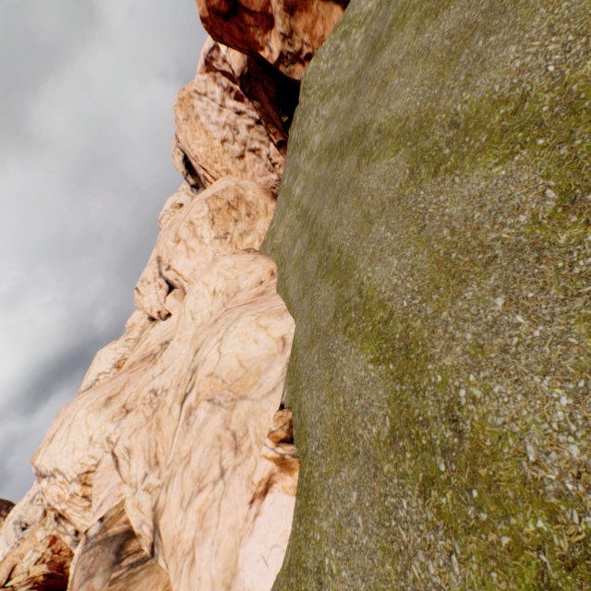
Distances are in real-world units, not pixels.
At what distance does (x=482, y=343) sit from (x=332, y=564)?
3.52 meters

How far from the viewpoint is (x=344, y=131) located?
36.3 feet

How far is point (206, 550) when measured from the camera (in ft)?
23.7

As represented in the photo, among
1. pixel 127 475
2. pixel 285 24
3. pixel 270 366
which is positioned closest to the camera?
pixel 270 366

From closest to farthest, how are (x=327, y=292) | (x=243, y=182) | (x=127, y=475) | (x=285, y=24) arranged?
(x=327, y=292), (x=127, y=475), (x=285, y=24), (x=243, y=182)

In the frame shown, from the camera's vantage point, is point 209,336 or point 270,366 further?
point 209,336

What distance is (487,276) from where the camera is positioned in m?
3.20

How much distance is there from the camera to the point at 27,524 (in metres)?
78.8

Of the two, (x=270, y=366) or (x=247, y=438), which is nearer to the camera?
(x=247, y=438)

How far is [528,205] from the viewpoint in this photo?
9.97 feet

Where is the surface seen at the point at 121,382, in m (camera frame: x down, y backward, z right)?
(7.46, -25.25, -14.87)

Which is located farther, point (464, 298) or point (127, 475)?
point (127, 475)

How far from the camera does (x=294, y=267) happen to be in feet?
43.9

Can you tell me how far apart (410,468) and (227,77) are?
56.1 m

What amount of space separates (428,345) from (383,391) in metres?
0.96

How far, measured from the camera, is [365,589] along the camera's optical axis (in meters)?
3.36

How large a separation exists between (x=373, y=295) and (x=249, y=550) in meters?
5.55

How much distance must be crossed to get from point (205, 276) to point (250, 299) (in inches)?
218

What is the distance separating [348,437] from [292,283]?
855cm

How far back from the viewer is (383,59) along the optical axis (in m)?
8.54

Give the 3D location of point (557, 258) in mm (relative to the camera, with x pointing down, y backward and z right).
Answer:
(-332, -2627, 2327)

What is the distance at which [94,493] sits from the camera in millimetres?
18875

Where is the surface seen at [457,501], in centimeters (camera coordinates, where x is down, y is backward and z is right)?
(189, -270, 148)
